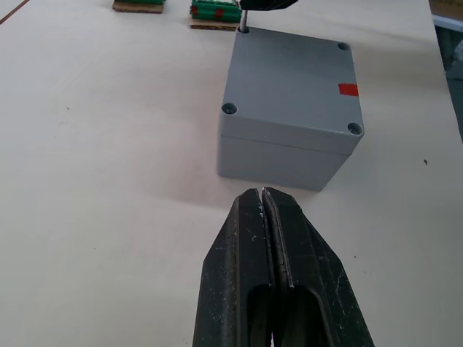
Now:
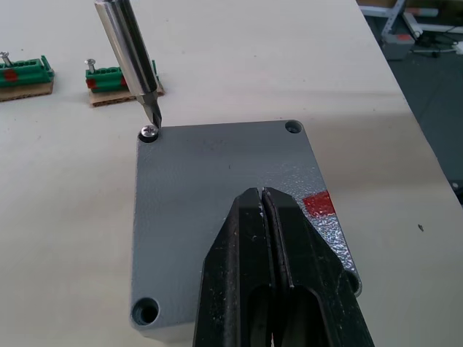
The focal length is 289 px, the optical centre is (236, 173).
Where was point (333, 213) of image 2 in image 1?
[357, 96]
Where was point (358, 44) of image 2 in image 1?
[416, 25]
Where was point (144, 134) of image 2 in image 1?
[241, 28]
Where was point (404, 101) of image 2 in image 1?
[443, 75]
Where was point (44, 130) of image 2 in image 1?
[155, 36]
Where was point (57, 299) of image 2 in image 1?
[154, 135]
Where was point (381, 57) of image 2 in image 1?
[434, 38]
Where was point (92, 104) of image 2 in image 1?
[191, 26]
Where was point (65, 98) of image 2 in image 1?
[171, 18]
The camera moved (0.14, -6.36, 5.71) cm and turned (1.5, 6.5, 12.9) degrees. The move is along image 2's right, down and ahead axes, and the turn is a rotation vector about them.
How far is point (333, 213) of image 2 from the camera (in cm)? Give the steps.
In image 1: (357, 96)
Lens distortion: small
Corrected for the turn = (357, 96) rotated by (-1.5, -6.5, -12.9) degrees = (301, 86)
Disparity in y = 86 − 213 = -127 px
Pixels from centre = 86 − 173 = -87 px
Depth = (focal length × move down − pixels from centre × move ahead) / disparity = (289 × (-6.36) − (-87) × 5.71) / (-127) = (-1838.04 − (-496.77)) / (-127) = -1341.27 / (-127) = 10.6 cm
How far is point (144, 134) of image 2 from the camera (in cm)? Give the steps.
In image 1: (241, 28)
Lens distortion: small
Corrected for the turn = (241, 28) rotated by (-1.5, -6.5, -12.9) degrees = (177, 42)
Disparity in y = 42 − 134 = -92 px
Pixels from centre = 42 − 173 = -131 px
Depth = (focal length × move down − pixels from centre × move ahead) / disparity = (289 × (-6.36) − (-131) × 5.71) / (-92) = (-1838.04 − (-748.01)) / (-92) = -1090.03 / (-92) = 11.8 cm
